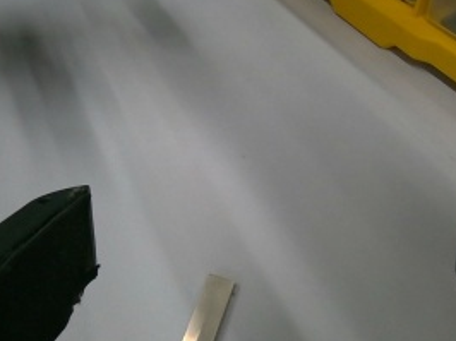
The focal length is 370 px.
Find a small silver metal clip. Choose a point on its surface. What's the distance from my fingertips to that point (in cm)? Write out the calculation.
Where the fingertips would meet: at (266, 198), depth ≈ 11.2 cm
Small silver metal clip: at (199, 338), depth ≈ 14.9 cm
Ahead = object depth − fingertip depth = 14.9 − 11.2 = 3.7 cm
Right of the fingertips ≈ -2.4 cm
Down from the fingertips ≈ 5.9 cm
Total distance = √(ahead² + right² + down²) = √(3.7² + (-2.4)² + 5.9²) = 7.4 cm
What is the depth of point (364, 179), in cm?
18.4
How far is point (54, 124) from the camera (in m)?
0.231
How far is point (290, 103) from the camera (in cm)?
21.8
